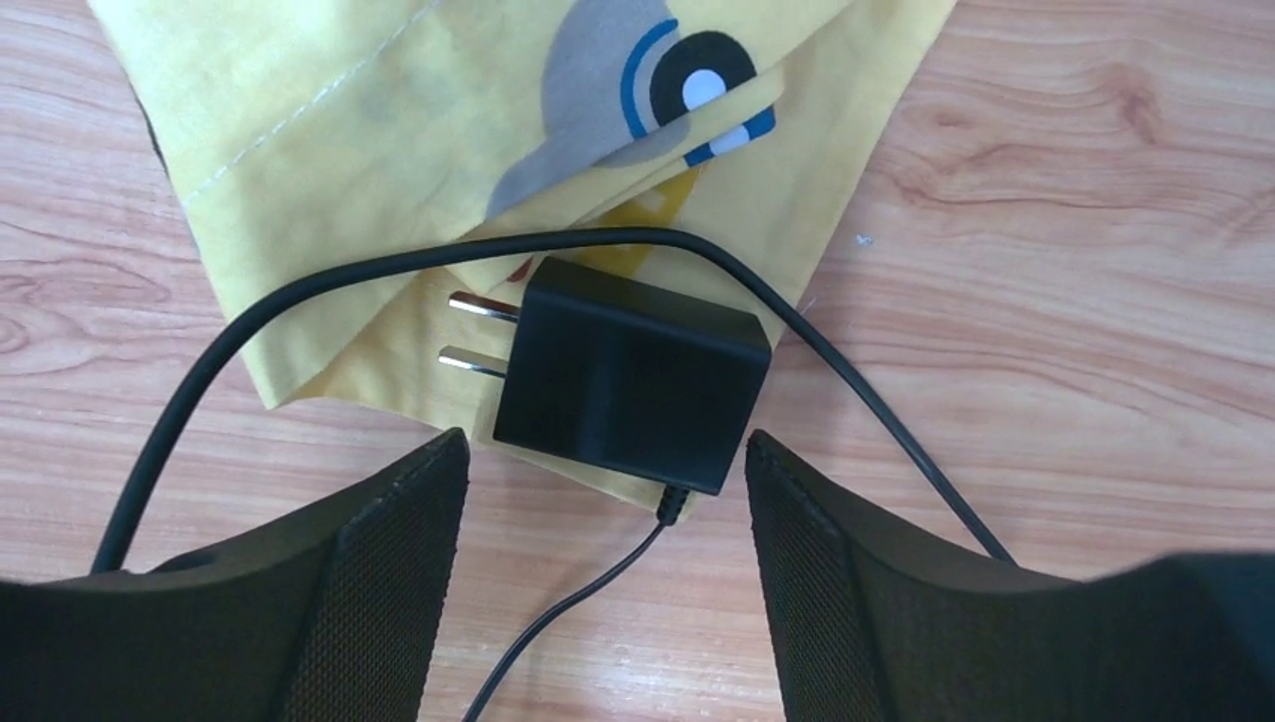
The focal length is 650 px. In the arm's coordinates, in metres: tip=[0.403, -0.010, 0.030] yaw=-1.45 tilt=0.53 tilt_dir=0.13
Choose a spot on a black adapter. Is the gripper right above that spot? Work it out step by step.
Black adapter: pixel (632, 394)
Spot straight below the gripper: (605, 442)
Error right in the picture ≈ 0.007 m
Error up in the picture ≈ 0.018 m
Picture right, in the arm's axes = (cos(yaw), sin(yaw)) = (cos(-1.45), sin(-1.45)) = (0.121, -0.993)
Picture up, in the arm's axes = (-sin(yaw), cos(yaw)) = (0.993, 0.121)
Move = error right * picture right + error up * picture up = 0.007 * (0.121, -0.993) + 0.018 * (0.993, 0.121) = (0.019, -0.005) m
Goal = tip + move = (0.403, -0.010) + (0.019, -0.005) = (0.422, -0.015) m
Distance to move = sqrt(0.019^2 + (-0.005)^2) = 0.01965 m
Lined up (within 0.02 m)? 0.01965 < 0.02, so yes
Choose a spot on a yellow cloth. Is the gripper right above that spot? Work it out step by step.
Yellow cloth: pixel (453, 136)
Spot straight below the gripper: (605, 442)
Error right in the picture ≈ -0.021 m
Error up in the picture ≈ 0.067 m
Picture right, in the arm's axes = (cos(yaw), sin(yaw)) = (cos(-1.45), sin(-1.45)) = (0.121, -0.993)
Picture up, in the arm's axes = (-sin(yaw), cos(yaw)) = (0.993, 0.121)
Move = error right * picture right + error up * picture up = -0.021 * (0.121, -0.993) + 0.067 * (0.993, 0.121) = (0.064, 0.029) m
Goal = tip + move = (0.403, -0.010) + (0.064, 0.029) = (0.467, 0.019) m
Distance to move = sqrt(0.064^2 + 0.029^2) = 0.070 m
Lined up (within 0.02 m)? 0.070 >= 0.02, so no
